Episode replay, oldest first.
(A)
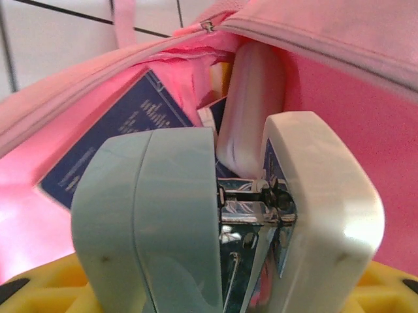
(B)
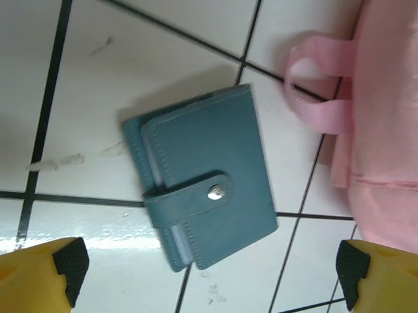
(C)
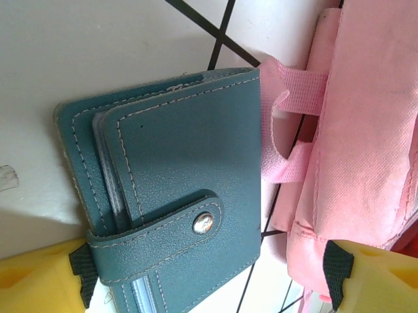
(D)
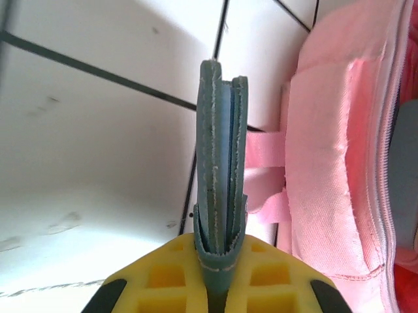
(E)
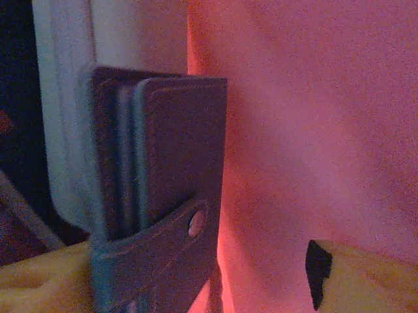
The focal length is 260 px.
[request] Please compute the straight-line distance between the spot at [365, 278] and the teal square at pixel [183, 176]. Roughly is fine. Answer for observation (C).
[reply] 6 cm.
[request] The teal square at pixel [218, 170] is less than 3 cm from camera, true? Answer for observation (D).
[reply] Nope.
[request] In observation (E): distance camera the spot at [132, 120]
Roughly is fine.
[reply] 7 cm.
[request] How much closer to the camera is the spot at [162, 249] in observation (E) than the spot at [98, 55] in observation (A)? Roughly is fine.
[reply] 18 cm.
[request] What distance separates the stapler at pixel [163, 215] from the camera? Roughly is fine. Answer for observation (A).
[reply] 5 cm.
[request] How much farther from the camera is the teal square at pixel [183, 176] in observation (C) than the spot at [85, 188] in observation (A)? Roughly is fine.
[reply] 4 cm.
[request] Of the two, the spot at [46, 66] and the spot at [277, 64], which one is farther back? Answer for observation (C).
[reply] The spot at [277, 64].
